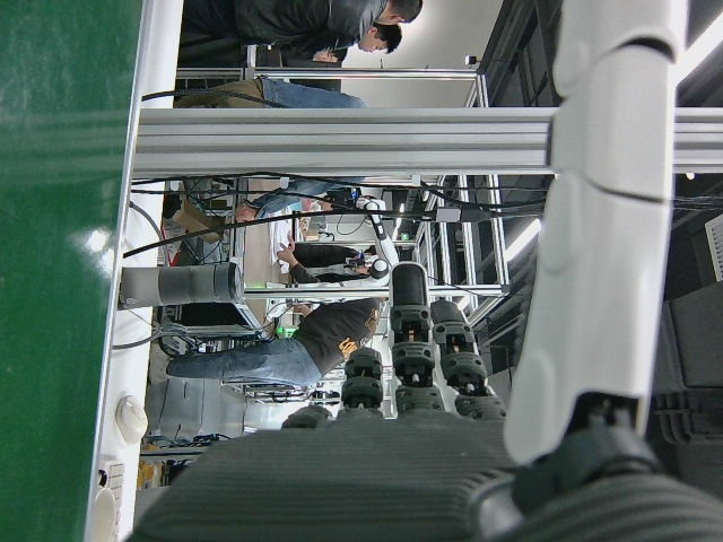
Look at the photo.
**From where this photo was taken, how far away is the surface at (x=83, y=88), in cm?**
Approximately 26.0 centimetres.

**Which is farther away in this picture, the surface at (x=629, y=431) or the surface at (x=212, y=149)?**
The surface at (x=212, y=149).

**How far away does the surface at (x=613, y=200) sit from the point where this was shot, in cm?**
Approximately 7.1 centimetres.

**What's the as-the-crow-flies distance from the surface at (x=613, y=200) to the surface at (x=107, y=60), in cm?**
Approximately 30.5 centimetres.

